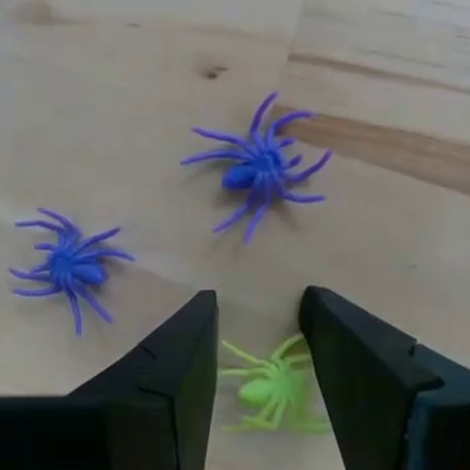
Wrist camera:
How big is the gap between the gripper tips and the green spider at 269,389? -> 0.024 metres, roughly.
